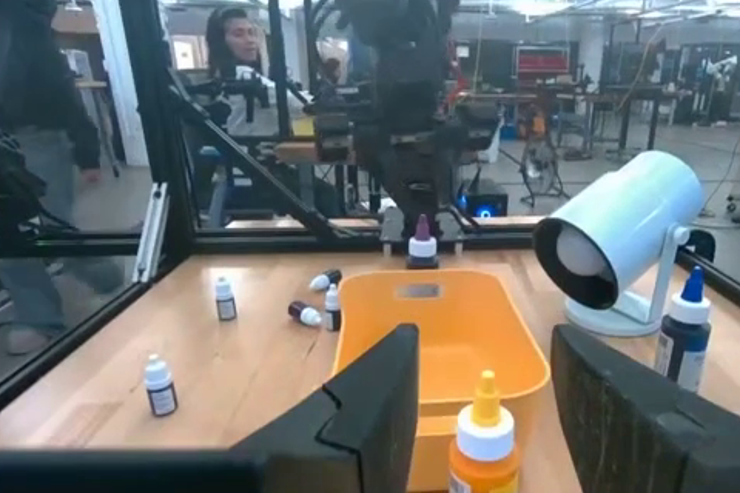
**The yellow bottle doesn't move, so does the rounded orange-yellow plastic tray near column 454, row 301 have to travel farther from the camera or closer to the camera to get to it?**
closer

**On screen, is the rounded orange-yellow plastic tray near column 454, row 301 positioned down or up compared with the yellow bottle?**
up

